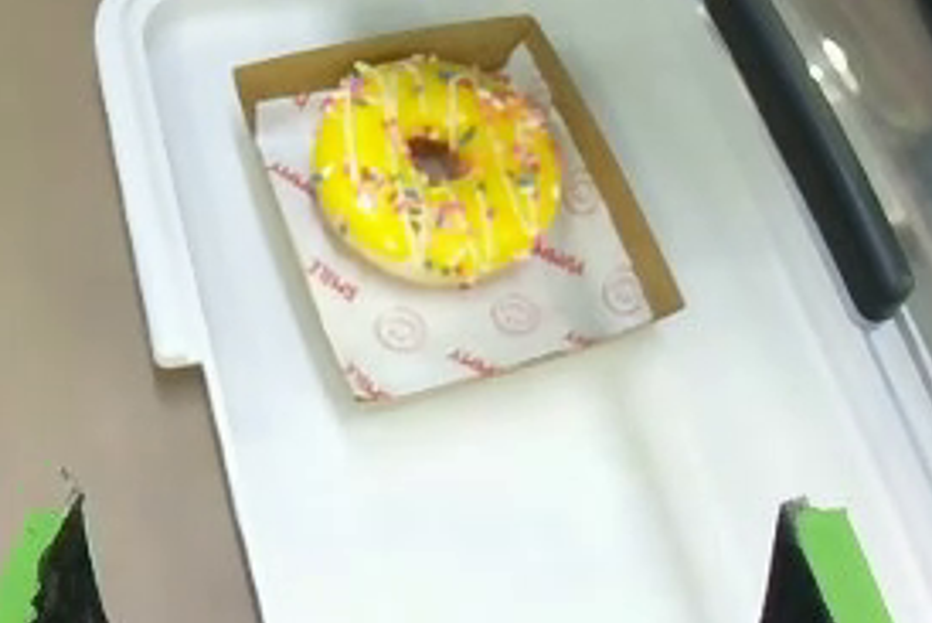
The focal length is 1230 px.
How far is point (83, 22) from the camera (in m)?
0.499
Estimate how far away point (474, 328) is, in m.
0.444
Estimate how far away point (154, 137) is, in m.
0.444
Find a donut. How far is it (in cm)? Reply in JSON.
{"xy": [440, 168], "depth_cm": 45.1}
